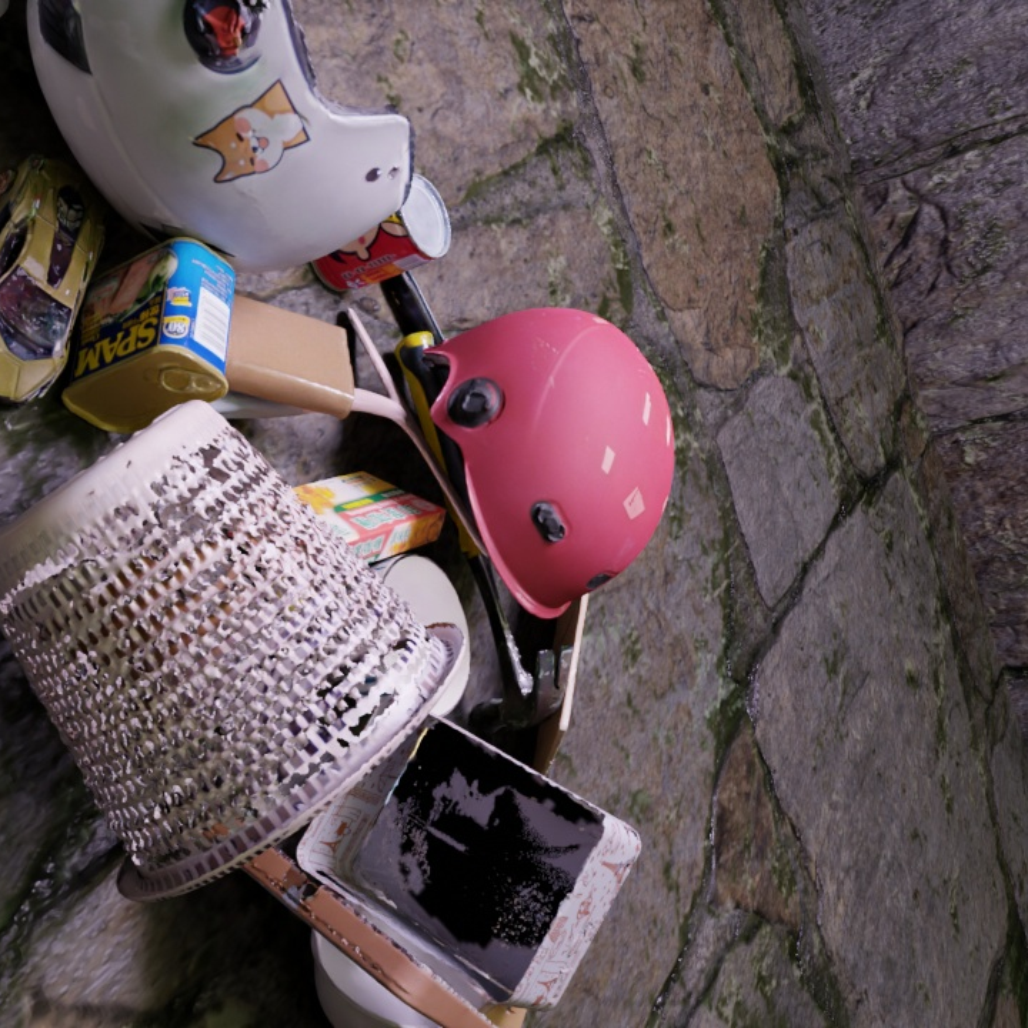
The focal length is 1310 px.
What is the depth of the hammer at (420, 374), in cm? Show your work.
Edges: (432, 330), (520, 728)
Physical size across the view ≈ 32.0 cm
Size in the image = sqrt((520 - 432)^2 + (728 - 330)^2) = 408 px
Distance = focal length * physical size / size in the image = 1310 * 32.0 / 408 = 102.7 cm
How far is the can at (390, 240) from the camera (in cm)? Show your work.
Edges: (328, 288), (439, 193)
Physical size across the view ≈ 11.2 cm
Size in the image = sqrt((439 - 328)^2 + (288 - 193)^2) = 146 px
Distance = focal length * physical size / size in the image = 1310 * 11.2 / 146 = 100.5 cm
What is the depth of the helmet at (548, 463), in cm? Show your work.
Edges: (505, 314), (618, 574)
Physical size across the view ≈ 20.9 cm
Size in the image = sqrt((618 - 505)^2 + (574 - 314)^2) = 283 px
Distance = focal length * physical size / size in the image = 1310 * 20.9 / 283 = 96.7 cm
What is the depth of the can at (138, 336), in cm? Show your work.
Edges: (149, 249), (148, 425)
Physical size across the view ≈ 10.4 cm
Size in the image = sqrt((149 - 148)^2 + (425 - 249)^2) = 176 px
Distance = focal length * physical size / size in the image = 1310 * 10.4 / 176 = 77.4 cm
